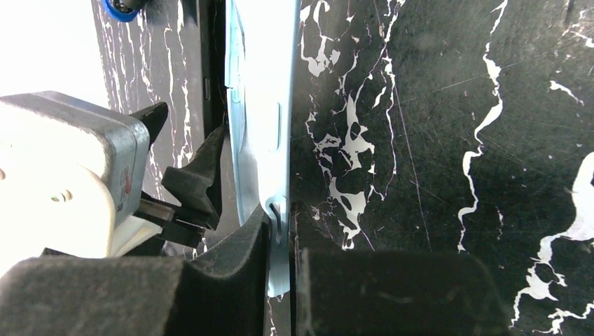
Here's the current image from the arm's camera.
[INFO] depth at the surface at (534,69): 0.102 metres
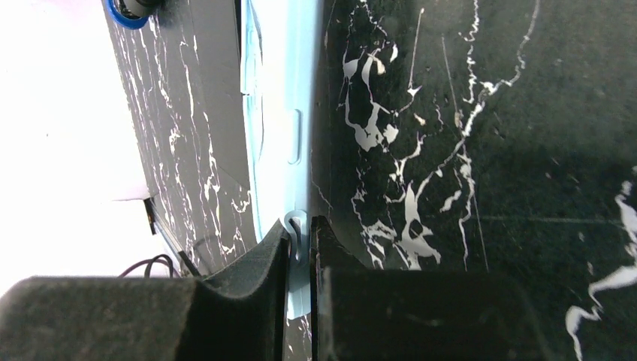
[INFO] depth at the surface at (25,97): 0.511 metres
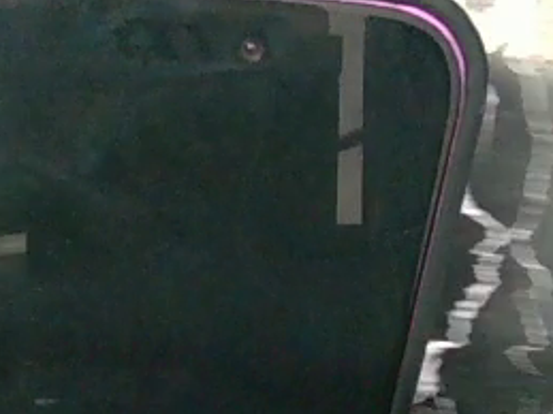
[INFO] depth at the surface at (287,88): 0.117 metres
